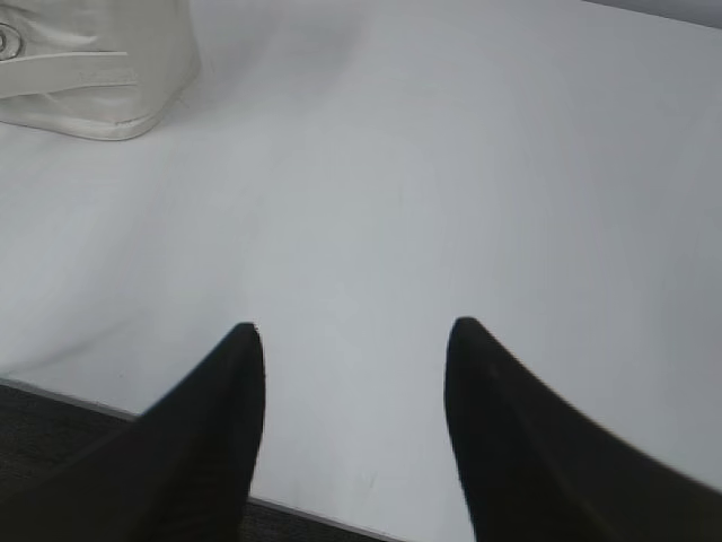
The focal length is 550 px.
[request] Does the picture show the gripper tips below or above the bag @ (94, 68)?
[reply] below
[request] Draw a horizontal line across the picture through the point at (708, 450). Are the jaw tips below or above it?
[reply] above
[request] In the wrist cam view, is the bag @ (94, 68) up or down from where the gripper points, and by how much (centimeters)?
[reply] up by 2.8
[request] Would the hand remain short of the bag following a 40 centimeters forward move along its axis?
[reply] no
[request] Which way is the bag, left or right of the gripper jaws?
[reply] left
